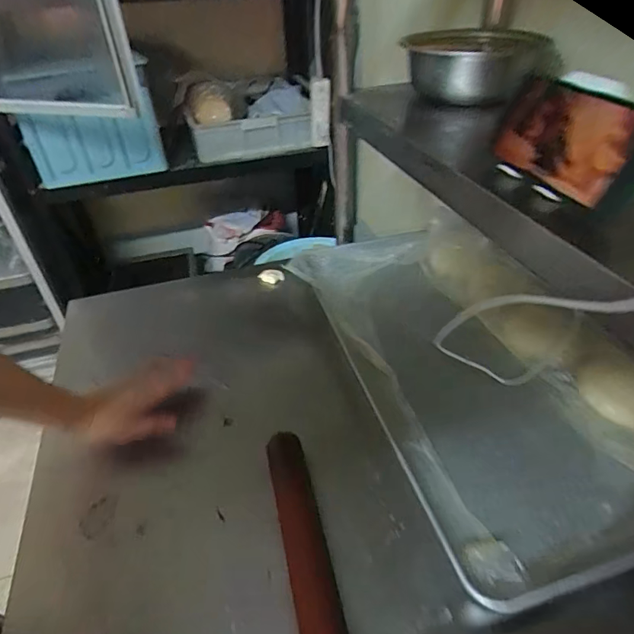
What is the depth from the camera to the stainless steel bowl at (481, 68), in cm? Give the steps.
Opposite edges: (409, 71), (561, 60)
True size across the view ≈ 22.8 cm
Size in pixels = √((561 - 409)² + (71 - 60)²) = 152 px
Focal length ≈ 440 px
Distance from the camera = focal length × true size / size in pixels = 440 × 22.8 / 152 = 66.0 cm
